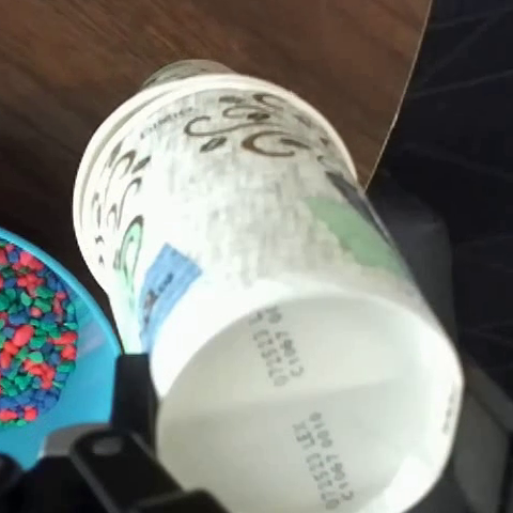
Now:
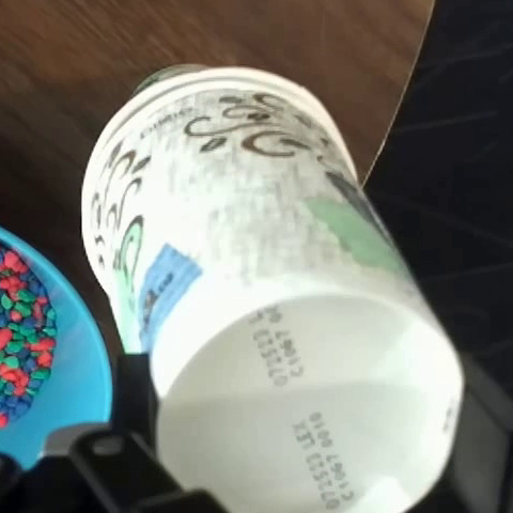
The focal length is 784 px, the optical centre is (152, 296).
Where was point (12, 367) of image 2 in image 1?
[37, 361]
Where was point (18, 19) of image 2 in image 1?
[15, 21]
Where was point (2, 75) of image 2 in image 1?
[4, 77]
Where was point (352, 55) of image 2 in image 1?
[356, 28]
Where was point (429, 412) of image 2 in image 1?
moved
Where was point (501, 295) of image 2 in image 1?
out of view
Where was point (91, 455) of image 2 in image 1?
on the gripper
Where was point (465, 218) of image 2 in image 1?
out of view
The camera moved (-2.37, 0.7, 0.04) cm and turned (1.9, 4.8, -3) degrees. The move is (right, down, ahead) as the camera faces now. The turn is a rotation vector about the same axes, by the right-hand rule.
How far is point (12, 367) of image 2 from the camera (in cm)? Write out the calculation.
In image 1: (37, 361)
Lens distortion: small
With the camera's turn undone = (37, 361) rotated by (-1.9, -4.8, 3) degrees = (-36, 381)
Parallax in x = -36 − 12 = -48 px
Pixels from centre = -36 − 152 = -188 px
Depth = (focal length × move right − pixels from centre × move ahead) ÷ parallax = (784 × (-2.37) − (-188) × 0.04) ÷ (-48) = (-1858.08 − (-7.52)) ÷ (-48) = -1850.56 ÷ (-48) = 38.6 cm
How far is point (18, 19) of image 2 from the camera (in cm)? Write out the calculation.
In image 1: (15, 21)
Lens distortion: small
With the camera's turn undone = (15, 21) rotated by (-1.9, -4.8, 3) degrees = (-38, 37)
Parallax in x = -38 − 18 = -56 px
Pixels from centre = -38 − 152 = -190 px
Depth = (focal length × move right − pixels from centre × move ahead) ÷ parallax = (784 × (-2.37) − (-190) × 0.04) ÷ (-56) = (-1858.08 − (-7.6)) ÷ (-56) = -1850.48 ÷ (-56) = 33.0 cm
